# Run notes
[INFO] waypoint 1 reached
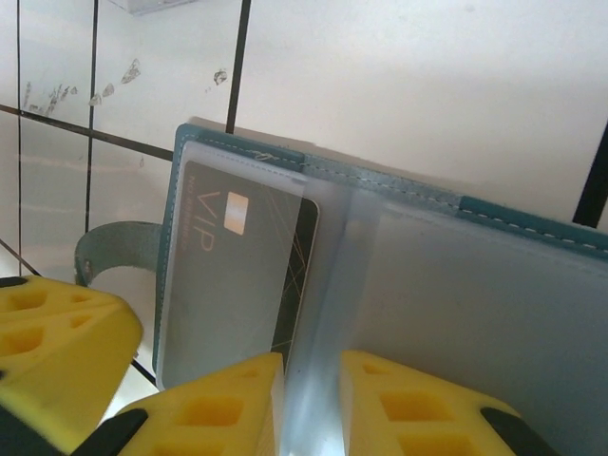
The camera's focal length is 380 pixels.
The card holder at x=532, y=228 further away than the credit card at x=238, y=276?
No.
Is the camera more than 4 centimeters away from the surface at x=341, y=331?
Yes.
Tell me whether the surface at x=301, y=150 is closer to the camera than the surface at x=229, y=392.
No.
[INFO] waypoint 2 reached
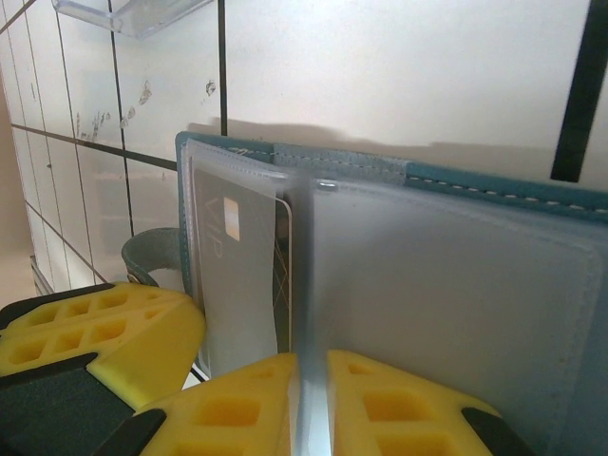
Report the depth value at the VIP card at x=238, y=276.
~11.2 centimeters.
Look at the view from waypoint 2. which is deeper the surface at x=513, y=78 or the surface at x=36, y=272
The surface at x=36, y=272.
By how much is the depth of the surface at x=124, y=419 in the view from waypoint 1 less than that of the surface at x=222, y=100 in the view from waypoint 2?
6.3 centimeters.
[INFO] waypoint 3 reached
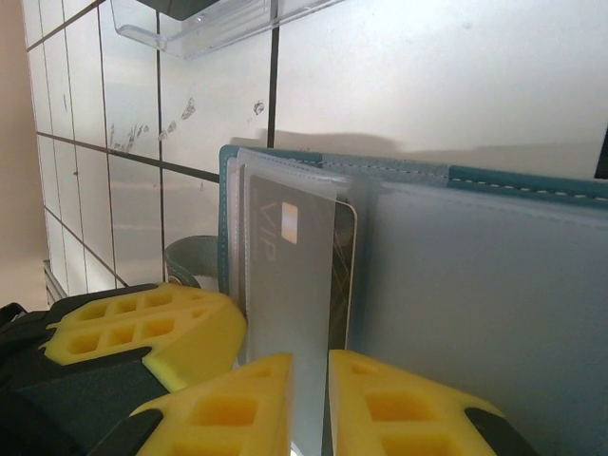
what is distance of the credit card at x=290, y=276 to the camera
~11.8 centimeters.
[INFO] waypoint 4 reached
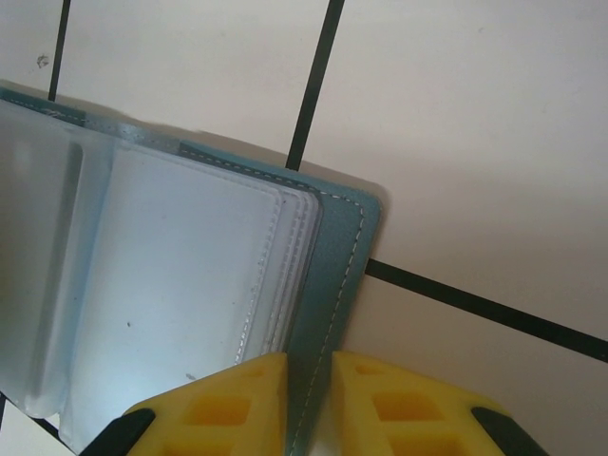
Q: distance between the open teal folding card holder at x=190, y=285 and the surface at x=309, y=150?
~4.5 centimeters.
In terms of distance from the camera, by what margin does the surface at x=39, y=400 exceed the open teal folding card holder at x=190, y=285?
~2.6 centimeters.
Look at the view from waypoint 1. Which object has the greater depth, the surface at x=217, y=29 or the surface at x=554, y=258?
The surface at x=217, y=29.
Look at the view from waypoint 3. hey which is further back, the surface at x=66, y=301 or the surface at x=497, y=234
The surface at x=66, y=301.
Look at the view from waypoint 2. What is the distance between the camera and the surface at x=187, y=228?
~13.7 centimeters.
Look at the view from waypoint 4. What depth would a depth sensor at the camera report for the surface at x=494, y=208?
~7.7 centimeters.
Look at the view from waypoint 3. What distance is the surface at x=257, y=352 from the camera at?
~14.3 centimeters.
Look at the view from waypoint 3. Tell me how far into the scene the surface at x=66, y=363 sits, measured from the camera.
~11.3 centimeters.
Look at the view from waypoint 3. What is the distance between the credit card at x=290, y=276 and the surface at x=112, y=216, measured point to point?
~22.9 centimeters.
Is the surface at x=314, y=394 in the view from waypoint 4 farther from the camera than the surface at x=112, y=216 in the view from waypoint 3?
No.
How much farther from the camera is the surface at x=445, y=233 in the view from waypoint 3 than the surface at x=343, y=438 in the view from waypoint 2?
2.6 centimeters.
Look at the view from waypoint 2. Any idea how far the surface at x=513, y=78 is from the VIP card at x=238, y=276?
~8.4 centimeters.
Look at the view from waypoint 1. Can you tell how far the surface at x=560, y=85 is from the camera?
~6.9 centimeters.
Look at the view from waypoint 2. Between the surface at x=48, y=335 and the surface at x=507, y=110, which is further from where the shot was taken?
The surface at x=48, y=335.
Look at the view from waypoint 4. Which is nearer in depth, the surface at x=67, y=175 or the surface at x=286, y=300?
The surface at x=286, y=300.
